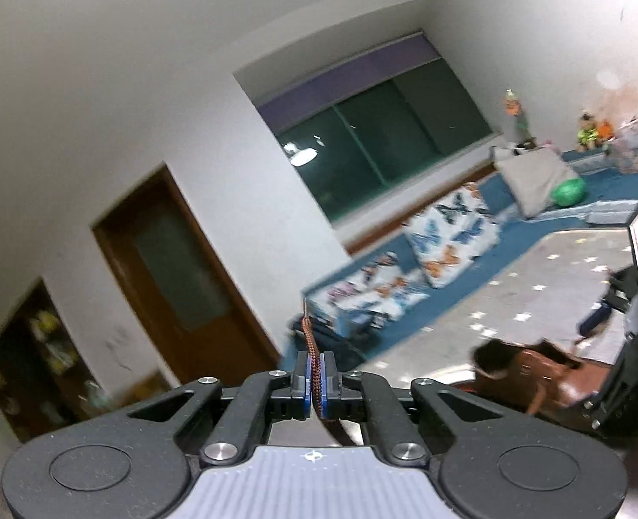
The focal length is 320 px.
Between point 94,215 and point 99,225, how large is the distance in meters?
0.094

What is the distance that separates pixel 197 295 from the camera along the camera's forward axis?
2441mm

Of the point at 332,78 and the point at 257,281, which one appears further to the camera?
the point at 332,78

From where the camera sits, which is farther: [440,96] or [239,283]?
[440,96]

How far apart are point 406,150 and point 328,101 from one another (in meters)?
0.868

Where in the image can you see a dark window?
[382, 137]

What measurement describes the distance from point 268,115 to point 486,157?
208.5 centimetres

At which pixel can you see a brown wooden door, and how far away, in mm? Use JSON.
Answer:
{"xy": [175, 275], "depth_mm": 2434}

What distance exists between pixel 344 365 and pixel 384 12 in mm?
2821

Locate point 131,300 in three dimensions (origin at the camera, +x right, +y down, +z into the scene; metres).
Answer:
(-1.455, 0.298, 2.179)

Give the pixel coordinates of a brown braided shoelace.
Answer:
(314, 357)

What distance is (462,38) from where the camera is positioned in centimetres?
225.2

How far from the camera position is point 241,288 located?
2.202m

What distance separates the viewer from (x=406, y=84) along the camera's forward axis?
2772 mm

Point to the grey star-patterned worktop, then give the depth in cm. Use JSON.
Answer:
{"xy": [529, 271], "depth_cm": 62.7}

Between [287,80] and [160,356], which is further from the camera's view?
[287,80]

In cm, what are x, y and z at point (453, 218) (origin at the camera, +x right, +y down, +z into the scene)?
(85.5, -26.8, 192.0)

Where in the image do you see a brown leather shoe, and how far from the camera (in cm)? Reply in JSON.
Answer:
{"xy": [525, 379], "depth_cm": 26.9}

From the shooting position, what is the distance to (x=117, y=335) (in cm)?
219.2

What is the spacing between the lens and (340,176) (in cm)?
281.6

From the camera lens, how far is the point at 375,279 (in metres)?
1.945

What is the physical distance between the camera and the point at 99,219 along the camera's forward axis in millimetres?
2125
